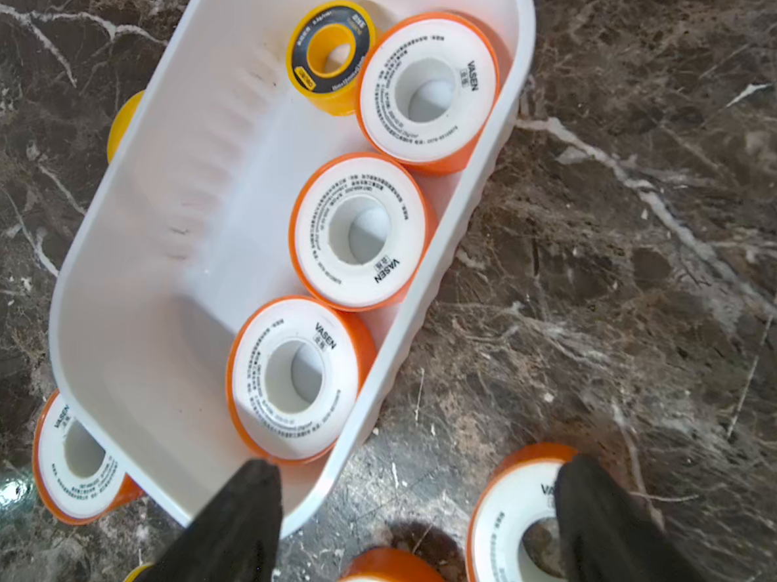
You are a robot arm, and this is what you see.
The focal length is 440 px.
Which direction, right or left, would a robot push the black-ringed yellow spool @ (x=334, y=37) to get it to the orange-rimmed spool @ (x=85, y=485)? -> left
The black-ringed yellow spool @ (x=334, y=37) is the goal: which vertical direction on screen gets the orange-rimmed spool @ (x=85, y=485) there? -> up
